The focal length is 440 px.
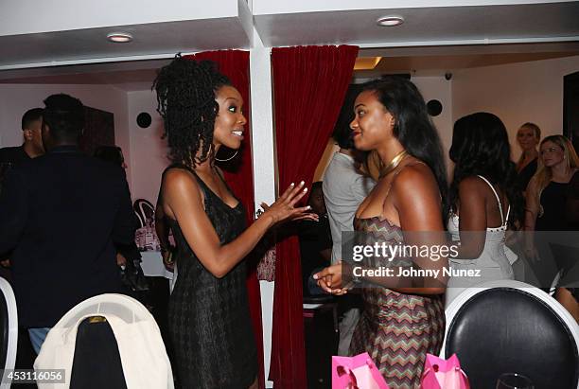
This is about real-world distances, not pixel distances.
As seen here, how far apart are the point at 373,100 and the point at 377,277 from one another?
2.12 ft

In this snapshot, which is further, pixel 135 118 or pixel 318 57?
pixel 135 118

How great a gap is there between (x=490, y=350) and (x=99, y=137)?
606cm

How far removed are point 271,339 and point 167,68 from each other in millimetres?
2109

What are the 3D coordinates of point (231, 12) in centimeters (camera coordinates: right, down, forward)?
(-32, -99, 242)

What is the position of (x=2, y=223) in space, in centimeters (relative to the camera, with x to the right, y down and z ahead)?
(-123, 13, 191)

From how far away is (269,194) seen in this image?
10.2ft

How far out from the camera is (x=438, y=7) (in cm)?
245

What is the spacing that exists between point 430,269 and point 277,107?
189 cm

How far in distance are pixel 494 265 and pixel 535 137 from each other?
121 inches

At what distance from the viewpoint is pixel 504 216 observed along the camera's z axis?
2252mm

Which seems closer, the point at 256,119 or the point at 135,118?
the point at 256,119

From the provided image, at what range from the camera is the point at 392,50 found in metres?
3.23

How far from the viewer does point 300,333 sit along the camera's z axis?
3.12 meters

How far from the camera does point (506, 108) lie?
5.61 meters

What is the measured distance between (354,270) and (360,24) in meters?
1.74

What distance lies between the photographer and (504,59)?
5430 millimetres

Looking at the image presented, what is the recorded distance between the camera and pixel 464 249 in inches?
86.7

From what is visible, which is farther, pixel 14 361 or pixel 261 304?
pixel 261 304

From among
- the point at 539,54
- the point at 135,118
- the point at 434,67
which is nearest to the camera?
the point at 539,54

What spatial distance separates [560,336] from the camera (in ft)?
4.51

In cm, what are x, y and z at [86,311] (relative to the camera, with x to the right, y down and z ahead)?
(-56, 32, 122)

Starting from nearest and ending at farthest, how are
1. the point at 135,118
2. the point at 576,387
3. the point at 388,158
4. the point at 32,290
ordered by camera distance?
the point at 576,387
the point at 388,158
the point at 32,290
the point at 135,118
